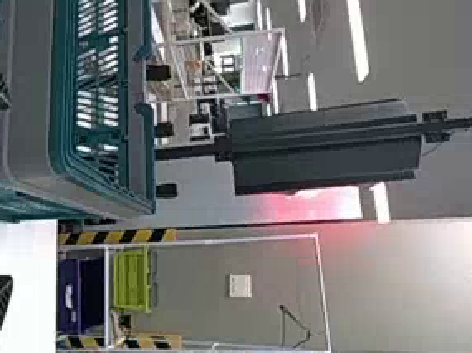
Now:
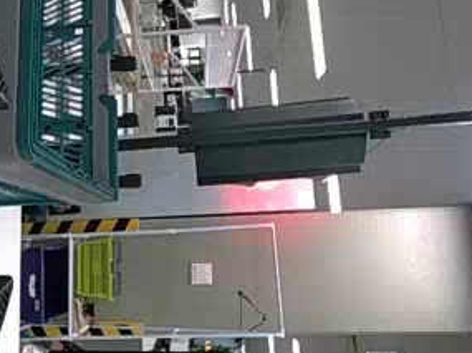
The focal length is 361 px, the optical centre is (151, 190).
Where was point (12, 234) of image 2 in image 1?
[47, 247]
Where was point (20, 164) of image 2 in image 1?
[53, 178]
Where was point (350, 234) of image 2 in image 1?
[404, 245]
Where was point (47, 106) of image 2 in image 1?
[82, 118]
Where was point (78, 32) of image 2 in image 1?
[113, 41]
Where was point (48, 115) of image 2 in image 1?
[84, 126]
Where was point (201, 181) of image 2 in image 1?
[239, 190]
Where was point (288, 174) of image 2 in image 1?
[333, 182]
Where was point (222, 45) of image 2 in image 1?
[259, 50]
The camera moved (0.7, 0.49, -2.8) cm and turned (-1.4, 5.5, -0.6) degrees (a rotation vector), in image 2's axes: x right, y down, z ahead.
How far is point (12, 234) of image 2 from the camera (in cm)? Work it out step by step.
Same point in image 1: (47, 247)
Lens distortion: small
Without the rotation = (47, 247) rotated by (1.4, -5.5, 0.6) degrees = (8, 238)
Parallax in x = 8 - 12 = -4 px, too small to triangulate
Depth by eye ≈ 70.7 cm
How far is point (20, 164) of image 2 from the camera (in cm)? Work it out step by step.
Same point in image 1: (53, 178)
Lens distortion: small
Without the rotation = (53, 178) rotated by (1.4, -5.5, 0.6) degrees = (15, 167)
Parallax in x = 15 - 20 = -5 px, too small to triangulate
Depth by eye ≈ 29.3 cm
